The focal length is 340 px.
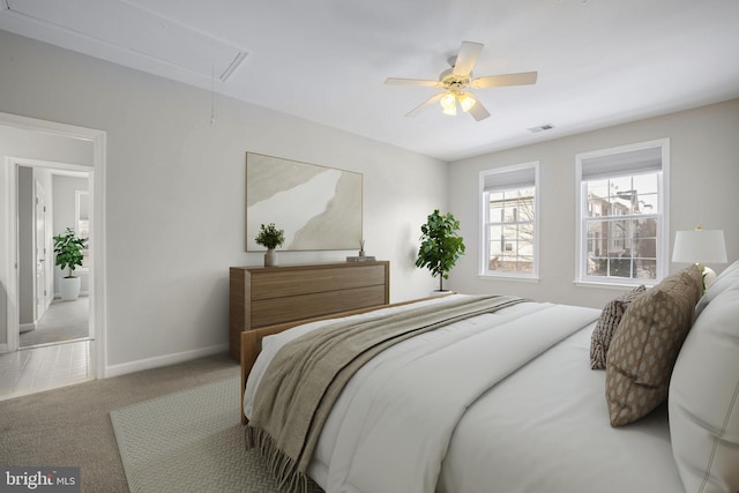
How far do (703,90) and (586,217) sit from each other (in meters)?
1.68

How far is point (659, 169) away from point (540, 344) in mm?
3659

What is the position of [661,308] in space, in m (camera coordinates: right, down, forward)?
(0.87, 0.19, 1.02)

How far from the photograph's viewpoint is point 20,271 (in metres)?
4.09

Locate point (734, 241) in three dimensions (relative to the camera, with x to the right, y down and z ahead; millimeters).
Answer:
(3674, -46, 3434)

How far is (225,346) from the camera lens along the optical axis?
352cm

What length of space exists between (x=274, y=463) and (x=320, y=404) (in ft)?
1.48

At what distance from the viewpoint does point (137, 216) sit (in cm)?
299

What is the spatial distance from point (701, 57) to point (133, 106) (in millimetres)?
4689

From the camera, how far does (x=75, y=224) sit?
22.2 feet

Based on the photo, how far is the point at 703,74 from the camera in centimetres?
297

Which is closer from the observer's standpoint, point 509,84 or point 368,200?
point 509,84

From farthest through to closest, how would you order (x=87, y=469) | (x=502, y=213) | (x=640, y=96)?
(x=502, y=213), (x=640, y=96), (x=87, y=469)

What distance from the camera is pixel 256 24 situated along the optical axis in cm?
236

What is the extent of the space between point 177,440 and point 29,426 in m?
0.98

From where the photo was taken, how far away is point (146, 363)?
3.05m

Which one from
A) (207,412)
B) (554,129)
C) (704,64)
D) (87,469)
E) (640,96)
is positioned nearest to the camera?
(87,469)

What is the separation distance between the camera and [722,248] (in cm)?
281

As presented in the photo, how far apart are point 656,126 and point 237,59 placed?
4.50 m

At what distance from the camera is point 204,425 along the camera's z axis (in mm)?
2129

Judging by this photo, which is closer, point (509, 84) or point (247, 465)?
point (247, 465)

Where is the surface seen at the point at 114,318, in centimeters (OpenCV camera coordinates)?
(-217, 61, 290)

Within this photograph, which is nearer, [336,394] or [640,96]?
[336,394]
